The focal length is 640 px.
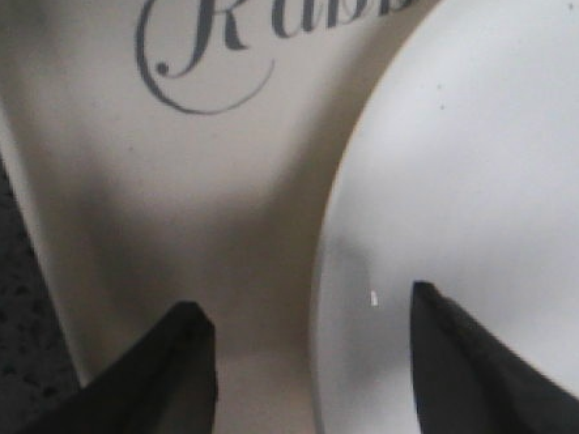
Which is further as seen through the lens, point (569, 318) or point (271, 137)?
point (569, 318)

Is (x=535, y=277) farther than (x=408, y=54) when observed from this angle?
Yes

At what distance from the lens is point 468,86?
0.480 ft

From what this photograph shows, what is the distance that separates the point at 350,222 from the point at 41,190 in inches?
2.47

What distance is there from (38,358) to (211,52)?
0.071 meters

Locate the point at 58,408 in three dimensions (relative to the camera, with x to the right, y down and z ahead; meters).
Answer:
(-0.029, 0.024, 0.084)

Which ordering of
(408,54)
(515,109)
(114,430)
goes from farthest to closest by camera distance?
(515,109)
(408,54)
(114,430)

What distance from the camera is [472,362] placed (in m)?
0.095

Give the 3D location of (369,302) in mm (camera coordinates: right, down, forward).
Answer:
(18, 19, 144)

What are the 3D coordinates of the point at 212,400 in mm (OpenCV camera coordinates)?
(-14, 33, 119)

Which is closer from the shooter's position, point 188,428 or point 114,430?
point 114,430

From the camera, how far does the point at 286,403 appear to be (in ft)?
0.468

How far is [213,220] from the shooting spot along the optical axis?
13.7 cm

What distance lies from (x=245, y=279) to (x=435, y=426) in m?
0.049

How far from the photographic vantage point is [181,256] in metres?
0.135

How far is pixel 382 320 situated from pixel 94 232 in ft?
0.215

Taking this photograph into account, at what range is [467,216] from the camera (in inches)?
5.92

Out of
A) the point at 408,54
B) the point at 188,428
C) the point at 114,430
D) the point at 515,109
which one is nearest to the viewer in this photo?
the point at 114,430

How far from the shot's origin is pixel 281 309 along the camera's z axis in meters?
0.141

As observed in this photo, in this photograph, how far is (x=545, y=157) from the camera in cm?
15.6

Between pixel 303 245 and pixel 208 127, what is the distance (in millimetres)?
33

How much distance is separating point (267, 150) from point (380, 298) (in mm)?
42

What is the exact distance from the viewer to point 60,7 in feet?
0.418
